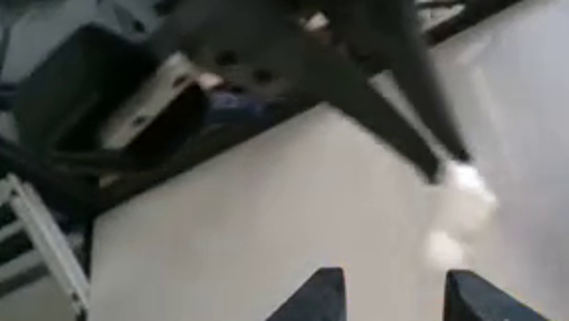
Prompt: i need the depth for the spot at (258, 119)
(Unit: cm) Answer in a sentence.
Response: From the lens, the spot at (258, 119) is about 63.2 cm away.

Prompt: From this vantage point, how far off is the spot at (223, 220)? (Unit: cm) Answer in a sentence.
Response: The spot at (223, 220) appears at a camera distance of 61.5 cm.

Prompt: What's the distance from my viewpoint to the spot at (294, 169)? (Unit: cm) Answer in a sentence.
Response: Measured from the camera, the spot at (294, 169) is 59.4 cm away.

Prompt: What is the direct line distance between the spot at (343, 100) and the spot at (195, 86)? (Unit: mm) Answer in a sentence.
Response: The actual distance between the spot at (343, 100) and the spot at (195, 86) is close to 67 mm.

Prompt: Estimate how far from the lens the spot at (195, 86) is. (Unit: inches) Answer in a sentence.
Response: The spot at (195, 86) sits 8.8 in from the camera.

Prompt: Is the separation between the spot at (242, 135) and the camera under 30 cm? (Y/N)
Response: N

